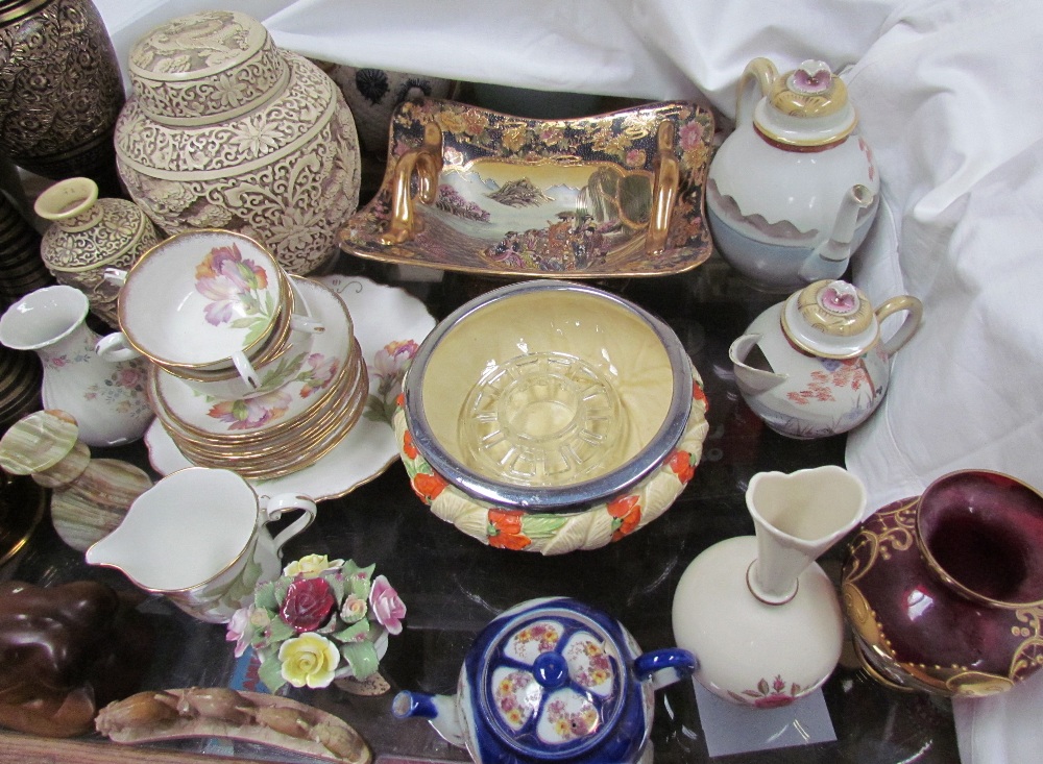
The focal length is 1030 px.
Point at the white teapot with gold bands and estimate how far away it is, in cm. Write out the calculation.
Location: (792, 179)
Endpoints: (783, 292), (802, 63)
Apparent size = √((802 − 783)² + (292 − 63)²) = 230 px
True size ≈ 15.2 cm
Depth = focal length × true size / apparent size = 1030 × 15.2 / 230 = 68.1 cm
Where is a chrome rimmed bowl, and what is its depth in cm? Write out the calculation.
Location: (550, 418)
Endpoints: (395, 422), (704, 412)
Apparent size = √((704 − 395)² + (422 − 412)²) = 309 px
True size ≈ 19.8 cm
Depth = focal length × true size / apparent size = 1030 × 19.8 / 309 = 66.0 cm
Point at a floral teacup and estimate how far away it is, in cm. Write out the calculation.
Location: (200, 304)
Endpoints: (98, 344), (288, 284)
Apparent size = √((288 − 98)² + (344 − 284)²) = 199 px
True size ≈ 12.9 cm
Depth = focal length × true size / apparent size = 1030 × 12.9 / 199 = 66.8 cm
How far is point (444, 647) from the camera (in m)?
0.639
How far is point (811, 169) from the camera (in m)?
0.671
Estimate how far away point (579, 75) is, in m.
0.810
